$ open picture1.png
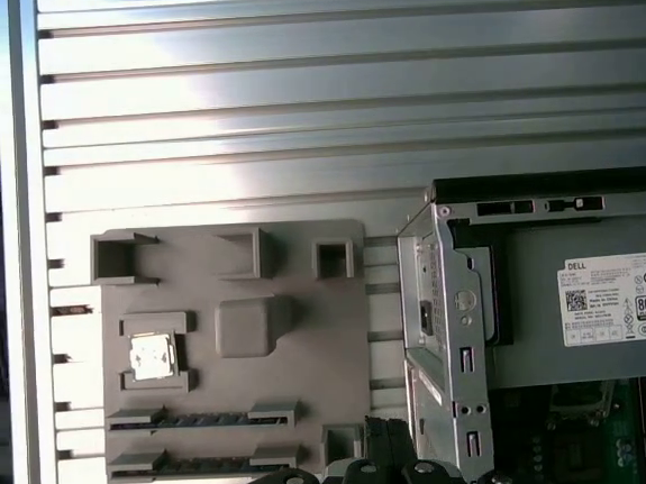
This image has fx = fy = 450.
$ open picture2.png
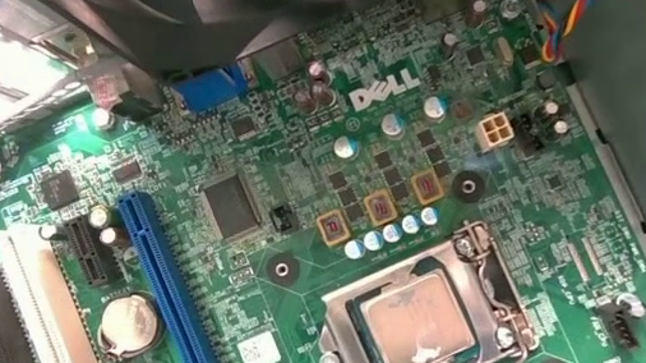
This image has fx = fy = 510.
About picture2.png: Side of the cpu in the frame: right.
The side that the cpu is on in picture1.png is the left.
